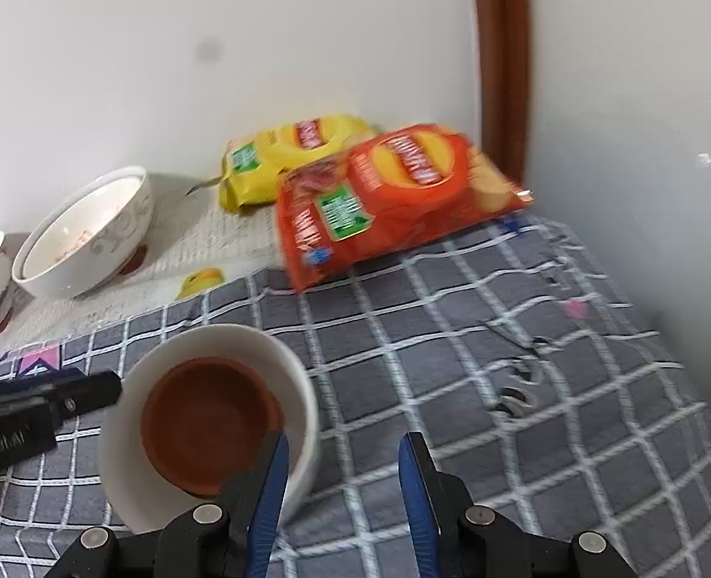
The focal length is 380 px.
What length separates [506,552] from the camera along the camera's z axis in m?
0.057

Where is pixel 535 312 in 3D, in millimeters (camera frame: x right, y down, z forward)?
(121, 12, 238)

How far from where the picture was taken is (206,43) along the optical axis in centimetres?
35.8

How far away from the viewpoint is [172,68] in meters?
0.365

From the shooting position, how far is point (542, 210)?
0.488 meters

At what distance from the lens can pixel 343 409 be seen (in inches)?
8.47

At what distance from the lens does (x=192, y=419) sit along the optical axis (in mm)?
179

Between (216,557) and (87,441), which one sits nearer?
(216,557)

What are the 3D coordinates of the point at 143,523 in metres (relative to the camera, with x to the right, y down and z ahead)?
(-0.100, 0.106, 0.133)

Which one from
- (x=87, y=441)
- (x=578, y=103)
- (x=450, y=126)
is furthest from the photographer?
(x=450, y=126)

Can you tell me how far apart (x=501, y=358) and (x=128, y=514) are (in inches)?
8.68

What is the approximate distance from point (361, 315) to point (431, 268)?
0.068 meters

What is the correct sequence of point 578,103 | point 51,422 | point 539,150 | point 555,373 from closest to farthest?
point 51,422 → point 555,373 → point 578,103 → point 539,150

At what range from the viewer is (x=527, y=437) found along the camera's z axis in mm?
178

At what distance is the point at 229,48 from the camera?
37.1 centimetres

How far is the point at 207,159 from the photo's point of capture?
0.453 meters

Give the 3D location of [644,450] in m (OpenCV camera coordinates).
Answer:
(0.170, 0.085, 0.160)

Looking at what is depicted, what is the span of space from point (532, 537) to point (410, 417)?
0.139 meters

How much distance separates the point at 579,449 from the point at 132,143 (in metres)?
0.548

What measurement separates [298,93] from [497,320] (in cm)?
36.4

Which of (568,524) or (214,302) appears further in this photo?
(214,302)

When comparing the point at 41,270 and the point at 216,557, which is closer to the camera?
the point at 216,557

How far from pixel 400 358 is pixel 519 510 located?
0.376 feet
